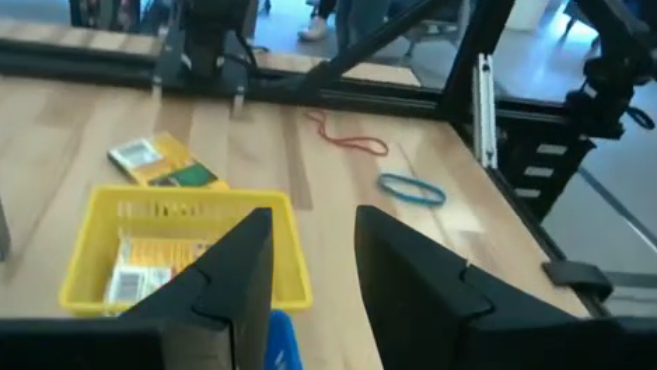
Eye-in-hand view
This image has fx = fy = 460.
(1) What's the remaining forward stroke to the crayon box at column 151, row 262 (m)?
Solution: 0.187 m
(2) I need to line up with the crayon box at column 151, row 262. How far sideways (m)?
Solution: left: 0.103 m
